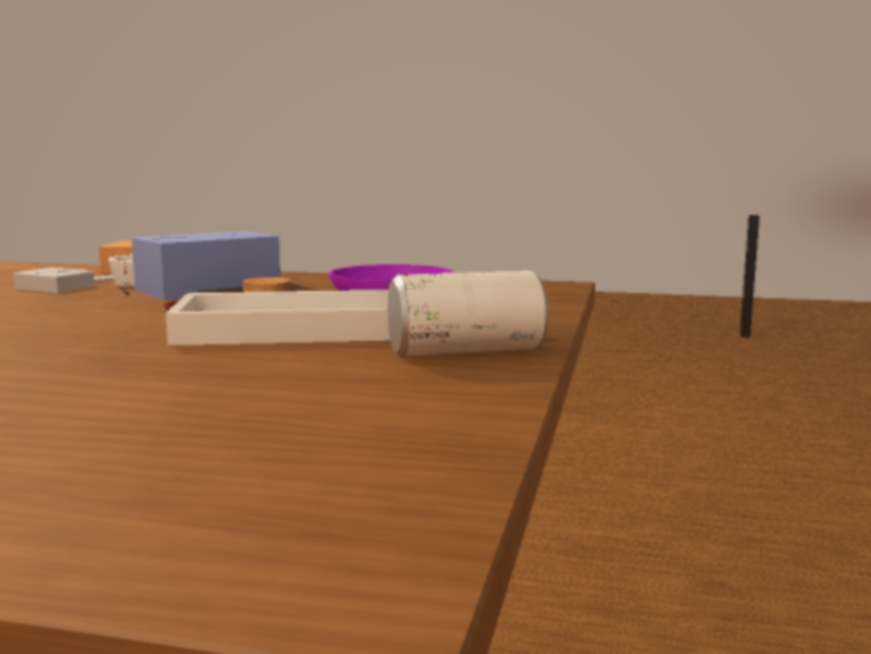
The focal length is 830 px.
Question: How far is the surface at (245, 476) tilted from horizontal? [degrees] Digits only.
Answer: 0

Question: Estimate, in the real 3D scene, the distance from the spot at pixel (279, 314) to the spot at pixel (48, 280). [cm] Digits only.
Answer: 43

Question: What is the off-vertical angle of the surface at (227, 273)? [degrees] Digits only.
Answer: 0

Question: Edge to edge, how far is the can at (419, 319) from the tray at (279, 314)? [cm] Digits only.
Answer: 3

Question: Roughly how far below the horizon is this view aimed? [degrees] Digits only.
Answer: 11

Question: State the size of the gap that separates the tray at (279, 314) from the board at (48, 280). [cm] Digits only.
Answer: 27

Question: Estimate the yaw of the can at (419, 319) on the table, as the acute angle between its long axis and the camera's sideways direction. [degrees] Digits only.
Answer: 15

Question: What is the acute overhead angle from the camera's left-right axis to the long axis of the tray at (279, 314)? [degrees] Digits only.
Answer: 7

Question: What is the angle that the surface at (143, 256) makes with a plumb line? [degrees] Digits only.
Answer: 0

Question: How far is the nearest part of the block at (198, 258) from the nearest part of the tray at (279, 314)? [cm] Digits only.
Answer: 14

